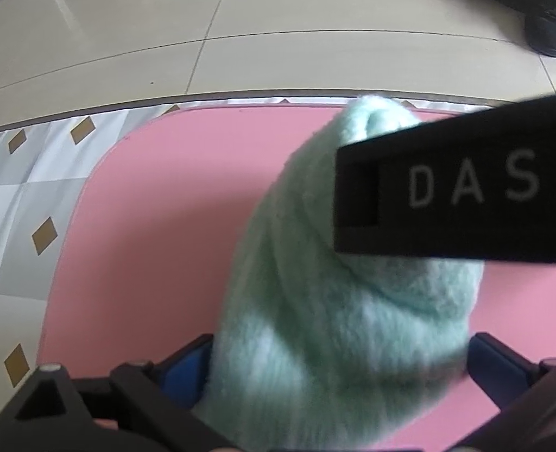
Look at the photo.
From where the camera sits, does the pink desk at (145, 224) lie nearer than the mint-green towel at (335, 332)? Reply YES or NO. NO
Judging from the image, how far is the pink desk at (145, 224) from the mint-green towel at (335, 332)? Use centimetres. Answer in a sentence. A string stretched from the pink desk at (145, 224) to the mint-green towel at (335, 332) would measure 12.3 centimetres.
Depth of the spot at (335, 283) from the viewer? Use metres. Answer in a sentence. The spot at (335, 283) sits 0.107 metres from the camera.
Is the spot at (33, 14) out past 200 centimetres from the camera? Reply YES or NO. NO
